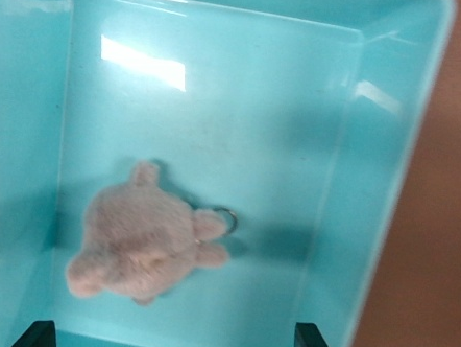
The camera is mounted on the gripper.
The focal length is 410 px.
(1) Sliding the camera sideways to get the blue container near <21, 94> out of the shot quickest, which way should it move, right or left? Return JSON.
Solution: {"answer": "right"}
(2) Splitting the image down the middle and listing items per half, on which half's list, right or left, does the pinkish plush toy near <143, 247> appear? Return JSON.
Solution: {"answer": "left"}
